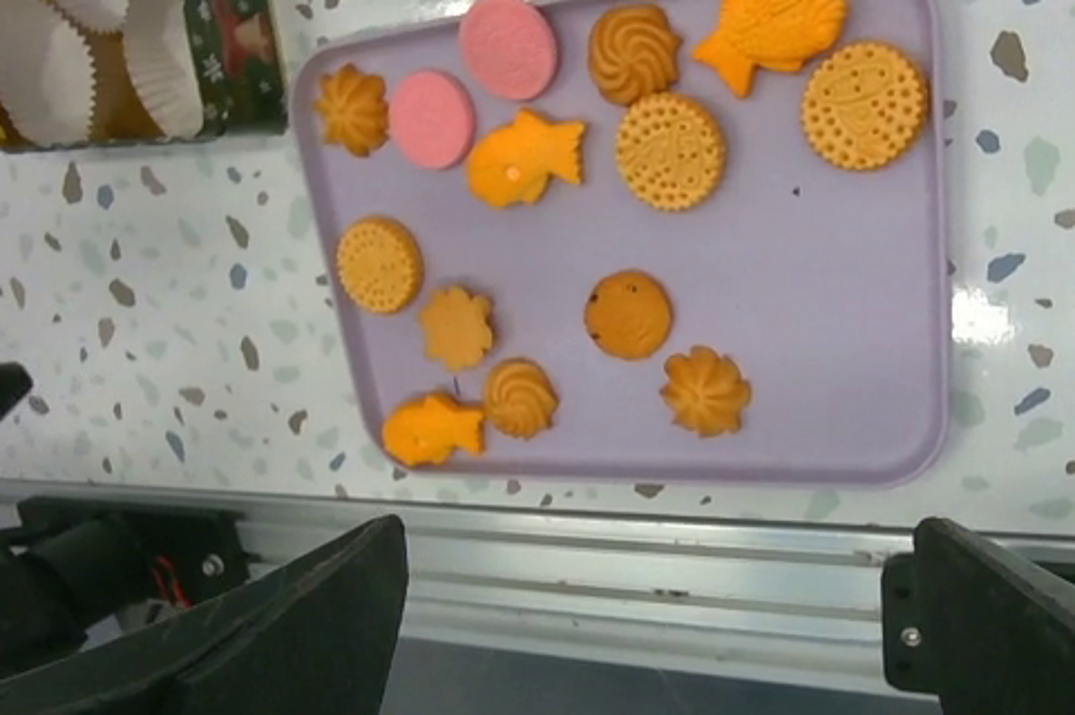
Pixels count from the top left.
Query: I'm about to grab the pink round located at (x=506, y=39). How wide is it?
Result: That'd be about 4.4 centimetres.
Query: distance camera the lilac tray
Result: Close to 37.7 centimetres.
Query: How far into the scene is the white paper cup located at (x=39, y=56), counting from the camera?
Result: Looks like 44.9 centimetres.
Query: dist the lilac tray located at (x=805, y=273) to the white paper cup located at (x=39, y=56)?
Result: Roughly 41.1 centimetres in a straight line.
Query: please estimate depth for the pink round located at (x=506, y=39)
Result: Approximately 37.2 centimetres.
